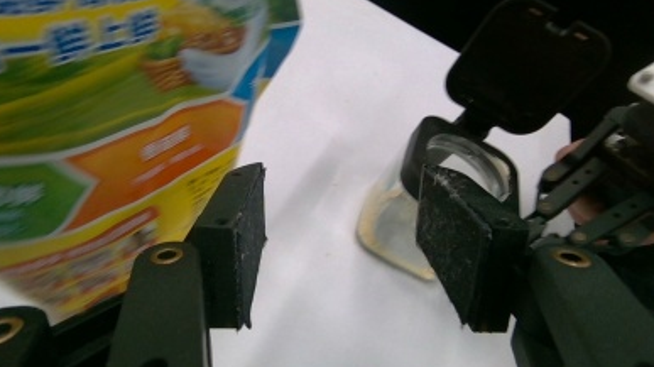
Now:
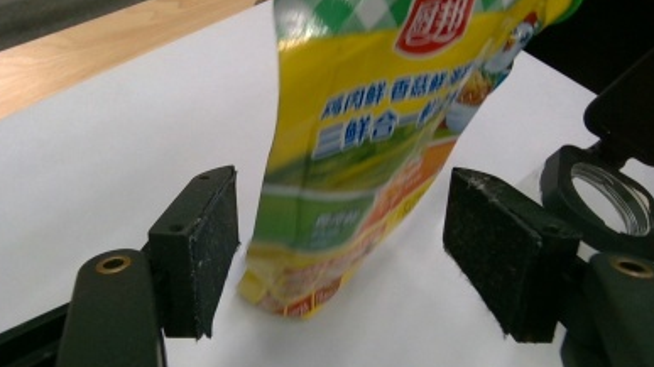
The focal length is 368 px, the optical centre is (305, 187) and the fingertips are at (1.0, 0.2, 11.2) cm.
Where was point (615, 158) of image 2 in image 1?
[480, 127]
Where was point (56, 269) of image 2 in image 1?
out of view
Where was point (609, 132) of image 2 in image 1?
[472, 100]
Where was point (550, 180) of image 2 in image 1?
[410, 152]
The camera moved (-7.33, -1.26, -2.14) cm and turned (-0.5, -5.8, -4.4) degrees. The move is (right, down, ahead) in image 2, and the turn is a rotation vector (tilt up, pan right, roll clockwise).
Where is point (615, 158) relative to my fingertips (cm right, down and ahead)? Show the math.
Same point in image 1: (480, 127)
Lens distortion: small
Corrected for the turn = (480, 127) rotated by (0.5, 5.8, 4.4) degrees = (533, 136)
Disparity in x = 533 − 615 = -82 px
Pixels from centre = 533 − 305 = 228 px
Depth = (focal length × move right − pixels from centre × move ahead) / disparity = (368 × (-7.33) − 228 × (-2.14)) / (-82) = (-2697.44 − (-487.92)) / (-82) = -2209.52 / (-82) = 26.9 cm
Right of the camera ≈ 22.9 cm
Down from the camera ≈ -2.2 cm
Offset = (right, down, depth) − fingertips = (22.9, -2.2, 26.9) − (1.0, 0.2, 11.2) = (21.9, -2.4, 15.7) cm
Between the fingers? no
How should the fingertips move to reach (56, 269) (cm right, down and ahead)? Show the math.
Same point in image 1: out of view, so can't triangulate
Estimated depth ≈ 19.5 cm
Right of the camera ≈ -13.4 cm
Down from the camera ≈ 4.4 cm
Offset = (right, down, depth) − fingertips = (-13.4, 4.4, 19.5) − (1.0, 0.2, 11.2) = (-14.4, 4.2, 8.3) cm
Between the fingers? no
